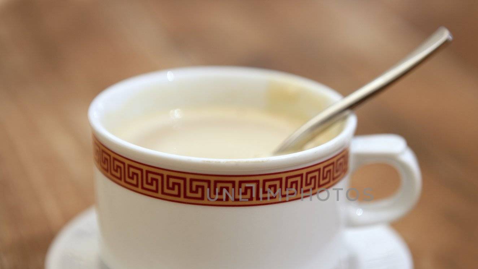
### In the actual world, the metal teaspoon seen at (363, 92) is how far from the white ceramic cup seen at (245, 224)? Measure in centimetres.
7.0

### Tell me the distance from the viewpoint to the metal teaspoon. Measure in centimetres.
33.8

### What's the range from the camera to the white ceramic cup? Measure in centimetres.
30.6

